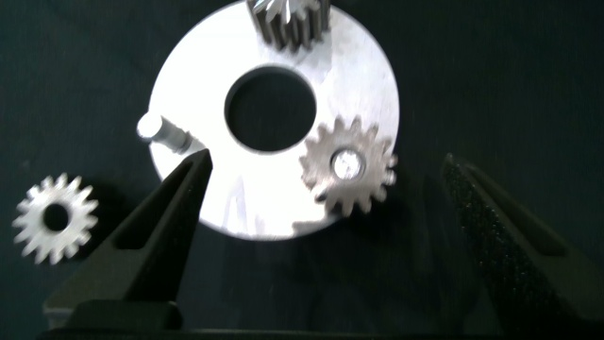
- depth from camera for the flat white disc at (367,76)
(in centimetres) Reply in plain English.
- The flat white disc at (367,76) is at a depth of 15.9 centimetres.
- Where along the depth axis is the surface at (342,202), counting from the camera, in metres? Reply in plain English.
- The camera is separated from the surface at (342,202) by 0.127 metres.
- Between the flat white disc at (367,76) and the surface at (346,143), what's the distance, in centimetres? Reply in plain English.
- A straight line from the flat white disc at (367,76) to the surface at (346,143) would be 5.0 centimetres long.
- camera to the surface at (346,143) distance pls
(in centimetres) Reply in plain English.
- From the lens, the surface at (346,143) is about 12.9 centimetres away.
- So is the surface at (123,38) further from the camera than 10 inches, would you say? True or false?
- false
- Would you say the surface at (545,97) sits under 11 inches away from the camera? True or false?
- true
